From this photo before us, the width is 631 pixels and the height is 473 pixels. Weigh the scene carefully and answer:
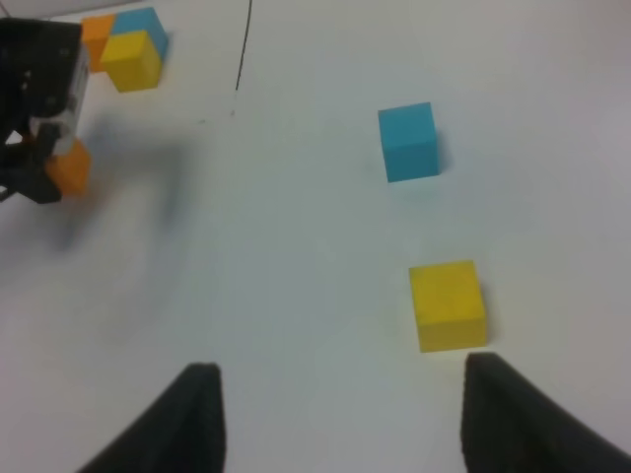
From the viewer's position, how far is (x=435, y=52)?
0.539 m

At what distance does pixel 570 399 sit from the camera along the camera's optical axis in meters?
0.110

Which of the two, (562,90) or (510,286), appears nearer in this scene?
(510,286)

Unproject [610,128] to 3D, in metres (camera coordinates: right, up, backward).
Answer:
(0.221, 0.083, -0.447)

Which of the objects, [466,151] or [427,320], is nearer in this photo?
[427,320]

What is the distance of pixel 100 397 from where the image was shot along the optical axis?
102 millimetres

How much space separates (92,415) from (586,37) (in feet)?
1.743

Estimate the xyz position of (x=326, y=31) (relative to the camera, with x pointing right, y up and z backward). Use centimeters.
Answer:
(1.3, 20.7, -59.1)

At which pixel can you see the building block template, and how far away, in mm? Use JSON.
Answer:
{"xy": [123, 43], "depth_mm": 558}

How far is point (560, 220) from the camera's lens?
40.8cm

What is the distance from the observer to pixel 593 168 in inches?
16.87

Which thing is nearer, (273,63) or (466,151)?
(466,151)

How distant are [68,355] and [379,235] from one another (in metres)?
0.237

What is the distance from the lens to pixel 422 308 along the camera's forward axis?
356 mm

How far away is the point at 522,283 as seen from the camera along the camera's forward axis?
0.385m

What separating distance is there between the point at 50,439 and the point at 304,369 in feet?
0.976

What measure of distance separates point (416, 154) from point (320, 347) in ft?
0.522

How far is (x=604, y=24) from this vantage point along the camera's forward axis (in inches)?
20.36
